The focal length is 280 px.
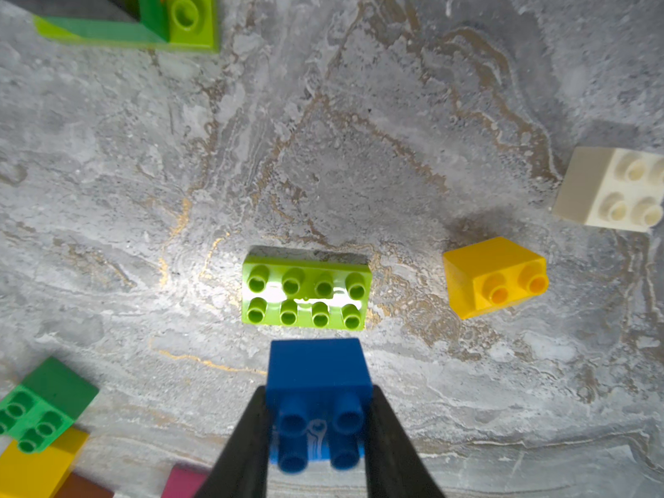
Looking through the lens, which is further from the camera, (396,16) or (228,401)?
(228,401)

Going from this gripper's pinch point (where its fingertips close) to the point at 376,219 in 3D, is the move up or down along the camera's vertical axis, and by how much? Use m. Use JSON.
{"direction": "up", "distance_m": 0.063}

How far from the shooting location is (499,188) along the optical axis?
14.2 centimetres

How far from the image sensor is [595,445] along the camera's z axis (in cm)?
20.9

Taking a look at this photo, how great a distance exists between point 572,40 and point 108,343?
26.4 cm

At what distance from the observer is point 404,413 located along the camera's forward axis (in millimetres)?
184

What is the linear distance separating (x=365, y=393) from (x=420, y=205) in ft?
0.293

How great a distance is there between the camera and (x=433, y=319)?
16.3 cm

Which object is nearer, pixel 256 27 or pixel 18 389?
pixel 256 27

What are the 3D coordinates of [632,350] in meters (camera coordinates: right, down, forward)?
(0.188, 0.059, 0.184)

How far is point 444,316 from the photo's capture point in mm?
163

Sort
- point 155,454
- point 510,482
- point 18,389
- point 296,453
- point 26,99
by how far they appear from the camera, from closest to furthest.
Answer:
point 296,453
point 26,99
point 18,389
point 155,454
point 510,482

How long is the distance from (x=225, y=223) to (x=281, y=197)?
0.030m

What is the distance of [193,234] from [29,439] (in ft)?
0.425

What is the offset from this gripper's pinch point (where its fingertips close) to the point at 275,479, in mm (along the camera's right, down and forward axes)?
(-36, 98, 97)

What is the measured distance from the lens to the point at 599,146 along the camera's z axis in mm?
140

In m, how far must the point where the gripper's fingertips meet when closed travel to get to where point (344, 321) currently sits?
0.049

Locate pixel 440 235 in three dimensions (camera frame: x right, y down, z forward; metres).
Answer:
(0.056, -0.007, 0.147)

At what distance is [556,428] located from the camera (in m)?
0.200

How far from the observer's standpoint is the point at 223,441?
178 millimetres

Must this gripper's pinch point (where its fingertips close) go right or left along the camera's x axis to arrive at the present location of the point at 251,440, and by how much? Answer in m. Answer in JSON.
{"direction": "left", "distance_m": 0.017}

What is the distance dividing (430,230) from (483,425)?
0.454 feet

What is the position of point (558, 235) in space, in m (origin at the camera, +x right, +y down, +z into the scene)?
(0.120, -0.007, 0.153)

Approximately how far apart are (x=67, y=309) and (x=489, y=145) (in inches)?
8.88

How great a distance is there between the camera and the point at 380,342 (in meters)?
0.165

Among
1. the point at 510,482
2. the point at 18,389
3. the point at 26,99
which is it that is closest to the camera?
the point at 26,99

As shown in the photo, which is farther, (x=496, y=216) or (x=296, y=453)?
(x=496, y=216)
